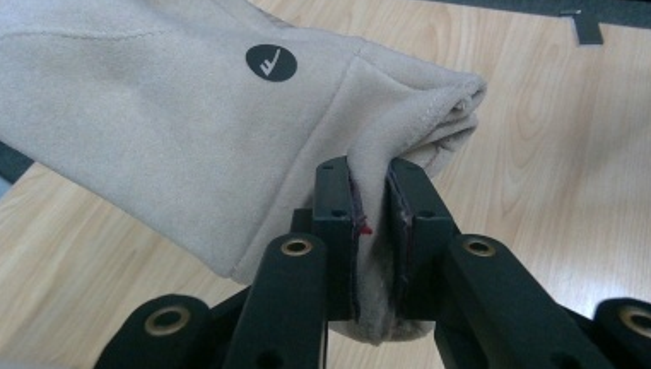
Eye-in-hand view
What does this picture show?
A black two-jawed gripper is pinching a fold of light grey-beige fabric on a pale wood-grain surface.
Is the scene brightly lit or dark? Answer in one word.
Bright
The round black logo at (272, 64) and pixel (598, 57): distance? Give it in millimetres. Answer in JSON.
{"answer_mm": 364}
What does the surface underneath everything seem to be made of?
It seems to be made of light wood or a wood-look laminate.
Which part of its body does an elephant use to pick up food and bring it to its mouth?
An elephant uses its trunk.
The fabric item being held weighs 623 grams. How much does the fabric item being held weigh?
623 grams
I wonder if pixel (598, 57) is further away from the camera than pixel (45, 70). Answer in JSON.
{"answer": true}
